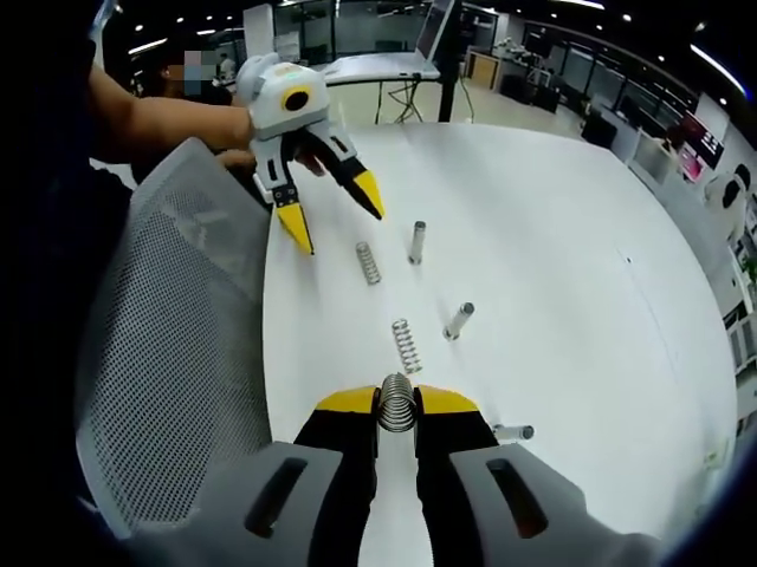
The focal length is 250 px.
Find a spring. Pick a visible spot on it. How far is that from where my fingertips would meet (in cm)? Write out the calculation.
Where the fingertips would meet: pixel (395, 395), depth ~ 12.5 cm
Spring: pixel (403, 336), depth ~ 23.9 cm
Forward = object depth - fingertip depth = 23.9 - 12.5 = 11.4 cm
Right of the fingertips ~ 1.1 cm
Down from the fingertips ~ -0.8 cm
Straight-line distance = sqrt(forward**2 + right**2 + down**2) = sqrt(11.4**2 + 1.1**2 + (-0.8)**2) = 11.5 cm
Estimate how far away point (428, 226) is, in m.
0.32
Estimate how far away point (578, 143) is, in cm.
60.2
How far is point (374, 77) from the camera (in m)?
0.36
